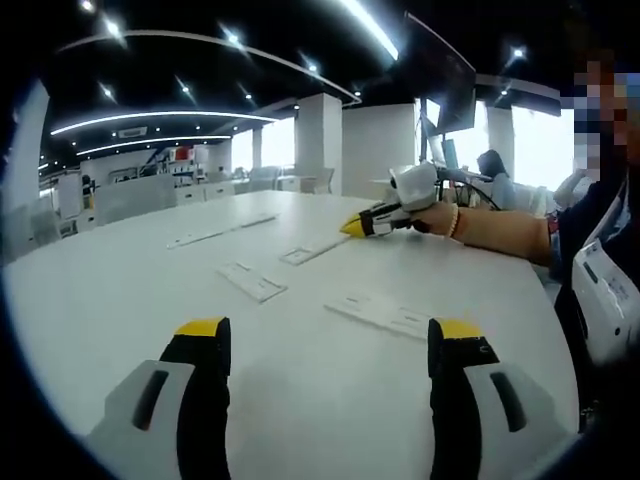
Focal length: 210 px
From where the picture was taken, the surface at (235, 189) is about 239.1 cm away.
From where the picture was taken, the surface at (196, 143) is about 537.7 cm away.
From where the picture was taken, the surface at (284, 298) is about 21.0 cm away.
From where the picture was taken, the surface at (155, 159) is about 456.1 cm away.
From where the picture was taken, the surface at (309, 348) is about 14.5 cm away.
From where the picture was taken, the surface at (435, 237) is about 40.2 cm away.
